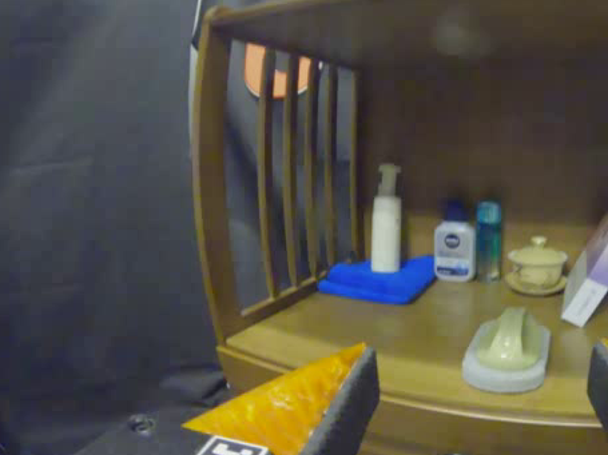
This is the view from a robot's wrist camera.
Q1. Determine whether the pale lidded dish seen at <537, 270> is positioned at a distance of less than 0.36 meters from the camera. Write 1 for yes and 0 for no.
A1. 0

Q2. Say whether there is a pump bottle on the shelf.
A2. Yes, there is a pump bottle on the shelf.

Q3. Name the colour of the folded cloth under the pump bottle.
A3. The folded cloth is blue.

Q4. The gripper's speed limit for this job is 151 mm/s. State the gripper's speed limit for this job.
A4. The gripper's speed limit is 151 mm/s.

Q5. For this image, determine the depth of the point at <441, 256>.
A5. ~0.62 meters

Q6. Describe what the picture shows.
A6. A wooden shelf with slatted sides holds a pump bottle on a folded cloth, two smaller bottles, a lidded dish and a brush-like object with a handle, with dark gripper fingers in the foreground.

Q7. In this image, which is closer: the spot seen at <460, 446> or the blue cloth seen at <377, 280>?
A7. The spot seen at <460, 446>

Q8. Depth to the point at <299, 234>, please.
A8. ~0.61 meters

